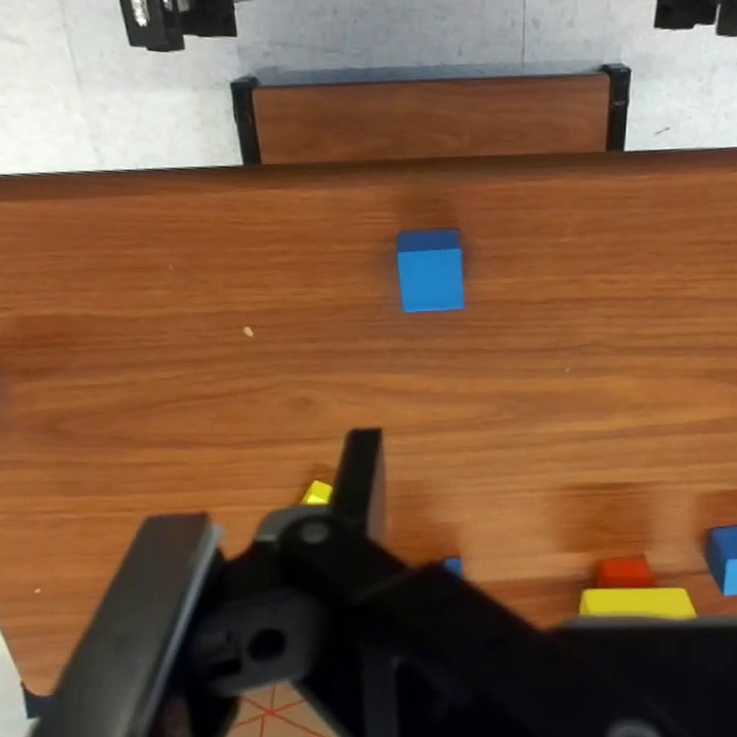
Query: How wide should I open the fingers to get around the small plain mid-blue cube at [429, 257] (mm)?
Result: 29 mm
